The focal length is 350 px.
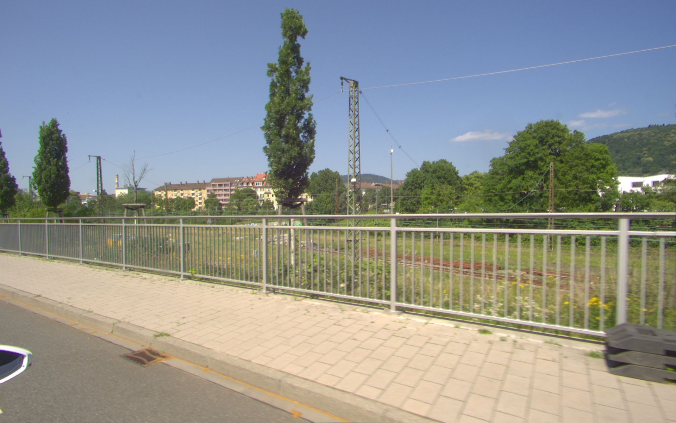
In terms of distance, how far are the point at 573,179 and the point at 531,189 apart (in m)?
7.15

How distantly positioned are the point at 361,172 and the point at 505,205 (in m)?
64.5

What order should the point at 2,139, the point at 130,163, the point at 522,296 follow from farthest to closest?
the point at 522,296 > the point at 2,139 > the point at 130,163

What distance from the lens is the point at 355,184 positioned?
2145cm

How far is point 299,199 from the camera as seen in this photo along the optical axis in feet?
26.1

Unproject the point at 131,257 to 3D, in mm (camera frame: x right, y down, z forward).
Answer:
(-5822, 1073, 9749)

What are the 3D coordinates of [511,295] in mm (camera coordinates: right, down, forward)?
(15967, 6845, 31816)

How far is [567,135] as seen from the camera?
7296cm

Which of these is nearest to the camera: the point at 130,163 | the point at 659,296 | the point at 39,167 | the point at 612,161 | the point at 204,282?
the point at 659,296

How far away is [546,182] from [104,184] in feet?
267

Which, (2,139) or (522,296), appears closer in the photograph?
(2,139)

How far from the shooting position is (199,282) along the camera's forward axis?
711cm

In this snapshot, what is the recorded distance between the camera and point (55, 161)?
50.8 ft

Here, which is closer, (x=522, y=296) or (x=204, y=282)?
(x=204, y=282)

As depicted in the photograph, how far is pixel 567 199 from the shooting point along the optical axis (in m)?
68.5

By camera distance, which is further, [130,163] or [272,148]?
[130,163]

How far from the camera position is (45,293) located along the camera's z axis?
21.3ft

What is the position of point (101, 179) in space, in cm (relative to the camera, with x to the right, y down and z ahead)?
(-3519, -551, 5134)

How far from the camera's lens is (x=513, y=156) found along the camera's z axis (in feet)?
242

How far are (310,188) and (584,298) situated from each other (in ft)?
111

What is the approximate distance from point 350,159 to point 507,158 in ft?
229

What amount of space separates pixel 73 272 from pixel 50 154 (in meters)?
10.3

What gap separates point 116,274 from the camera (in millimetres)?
8179
